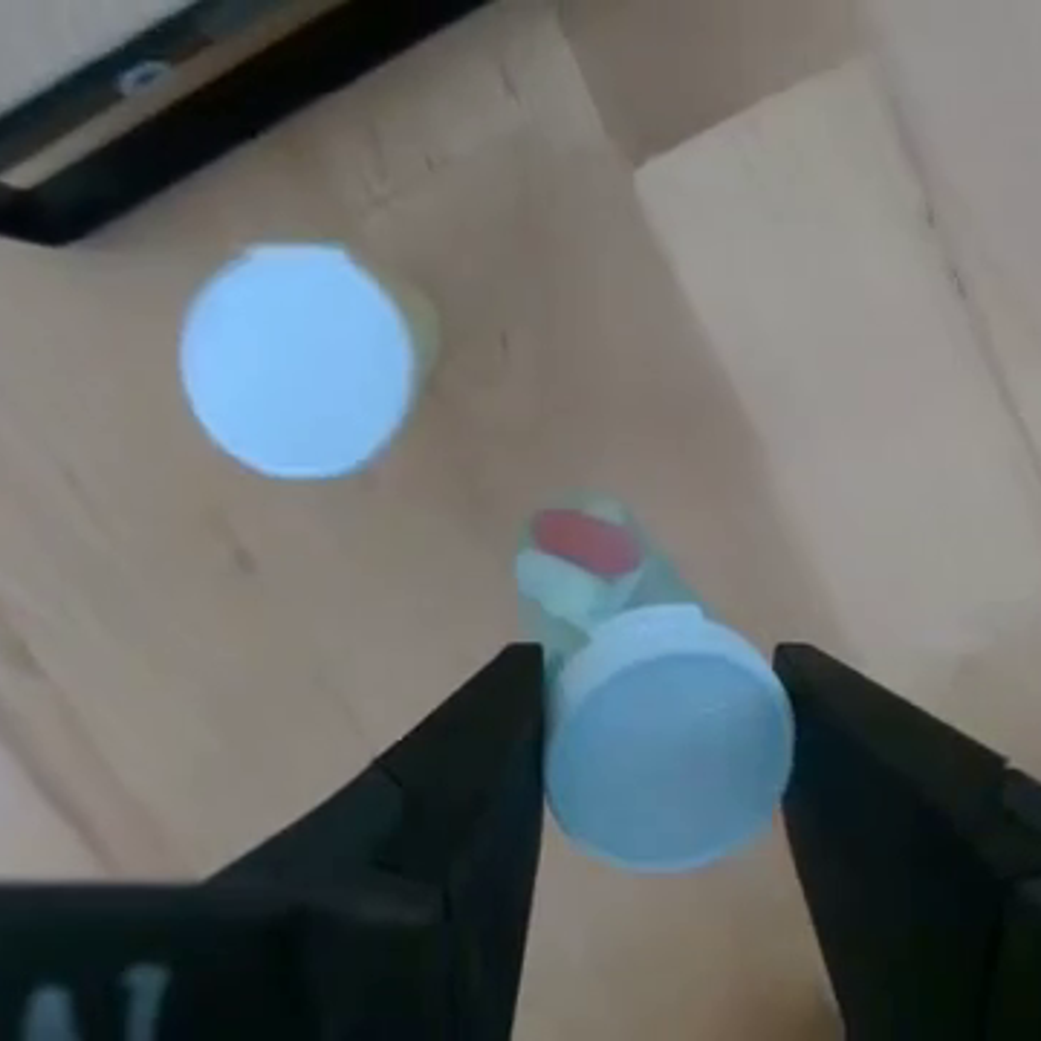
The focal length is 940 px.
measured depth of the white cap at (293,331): 10.4 centimeters.
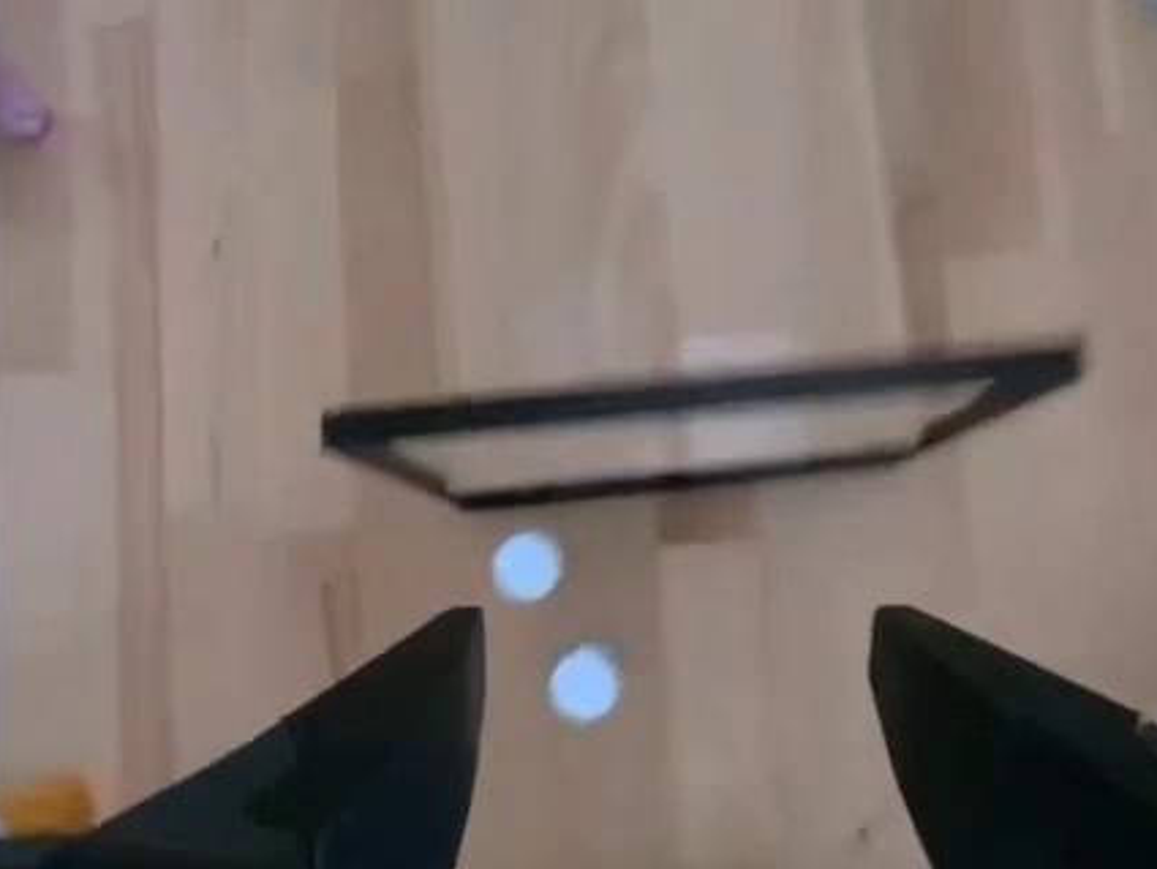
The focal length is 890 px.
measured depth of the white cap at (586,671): 34.1 centimeters.
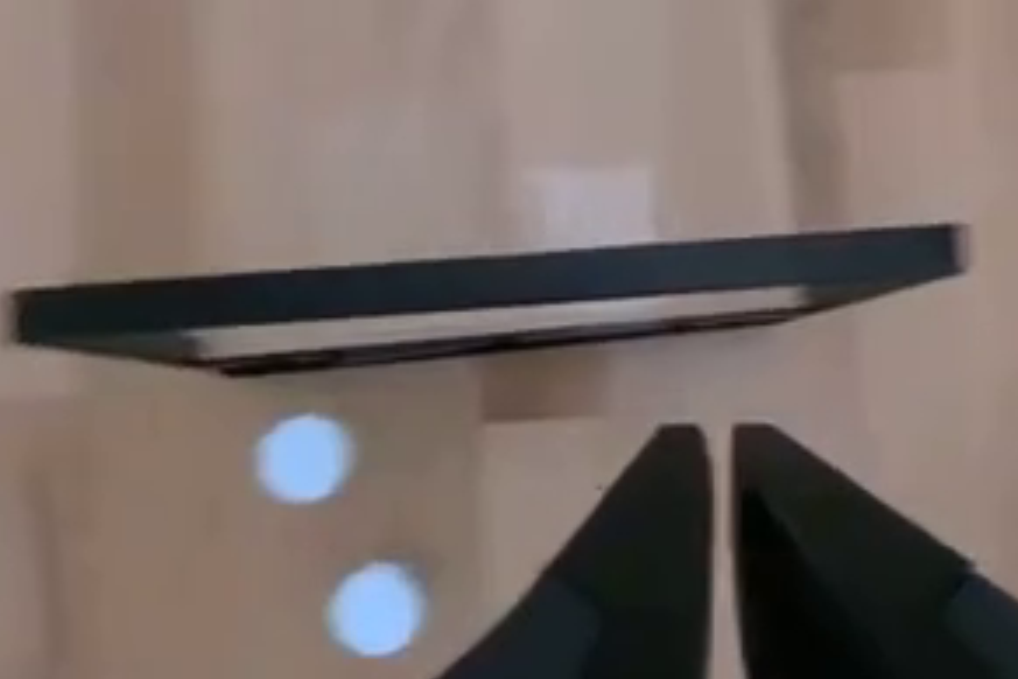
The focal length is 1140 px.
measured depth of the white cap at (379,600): 34.1 centimeters.
